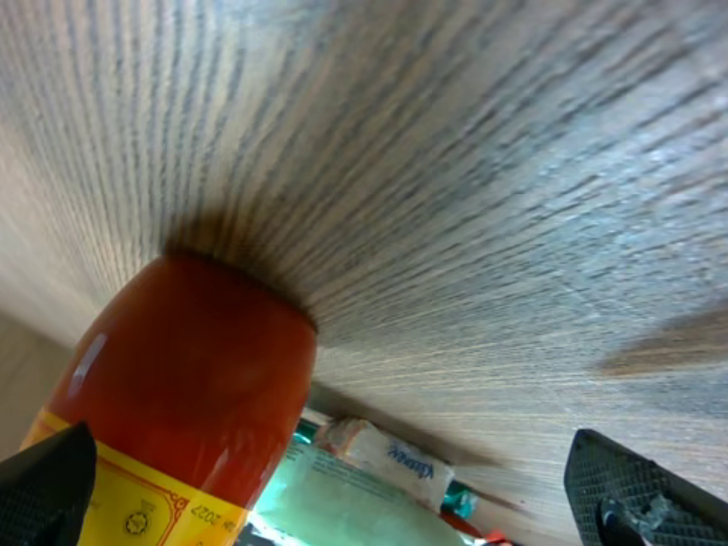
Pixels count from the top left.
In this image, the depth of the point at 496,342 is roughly 10.0cm.
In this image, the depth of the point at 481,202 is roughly 6.6cm.
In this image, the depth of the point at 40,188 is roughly 13.5cm.
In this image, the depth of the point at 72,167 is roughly 11.2cm.
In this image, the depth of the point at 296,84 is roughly 6.0cm.
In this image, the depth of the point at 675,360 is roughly 8.0cm.
